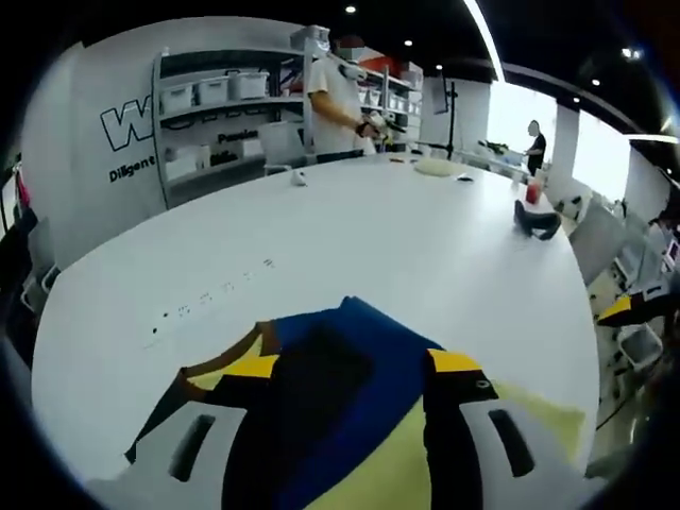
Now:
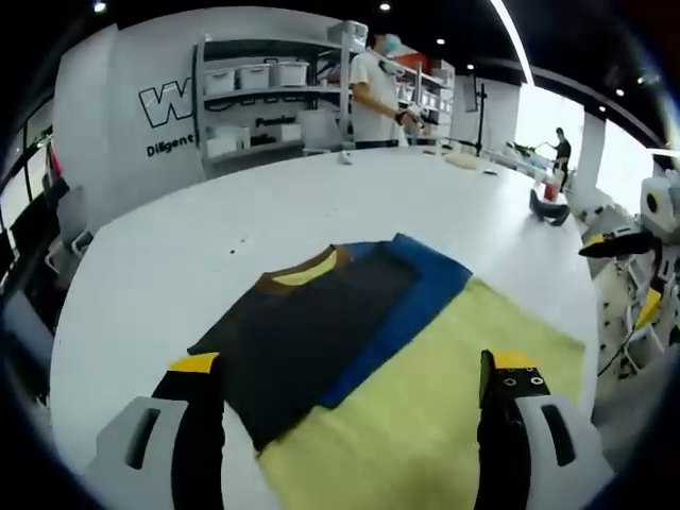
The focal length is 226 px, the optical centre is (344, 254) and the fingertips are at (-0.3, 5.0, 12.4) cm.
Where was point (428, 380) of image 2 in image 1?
out of view
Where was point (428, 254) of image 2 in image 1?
[383, 331]
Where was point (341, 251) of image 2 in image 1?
[269, 333]
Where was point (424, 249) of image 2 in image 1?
[378, 322]
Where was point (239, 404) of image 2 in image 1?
out of view
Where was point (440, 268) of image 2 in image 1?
[397, 353]
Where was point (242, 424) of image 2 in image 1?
out of view
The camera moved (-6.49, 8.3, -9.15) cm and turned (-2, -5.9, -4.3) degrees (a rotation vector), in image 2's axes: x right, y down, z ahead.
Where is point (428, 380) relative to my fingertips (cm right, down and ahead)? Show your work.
Match in image 1: out of view, so can't triangulate
Depth by eye: about 18.0 cm
Right of the camera: about 8.0 cm
Down from the camera: about 12.0 cm
From the fingertips = (right, down, depth) - fingertips = (8.0, 12.0, 18.0) - (-0.3, 5.0, 12.4) = (8.3, 7.0, 5.6) cm
Would closing now pinch that exact spot? no
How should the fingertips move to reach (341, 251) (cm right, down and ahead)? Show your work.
Match in image 1: (269, 333)
Lens distortion: too large to triangulate
Depth by eye: about 34.9 cm
Right of the camera = (x - centre x) * depth / focal length = (341 - 344) * 34.9 / 226 = -0.5 cm
Down from the camera = (y - centre y) * depth / focal length = (251 - 254) * 34.9 / 226 = -0.5 cm
From the fingertips = (right, down, depth) - fingertips = (-0.5, -0.5, 34.9) - (-0.3, 5.0, 12.4) = (-0.2, -5.5, 22.5) cm
Would closing now pinch that exact spot? no
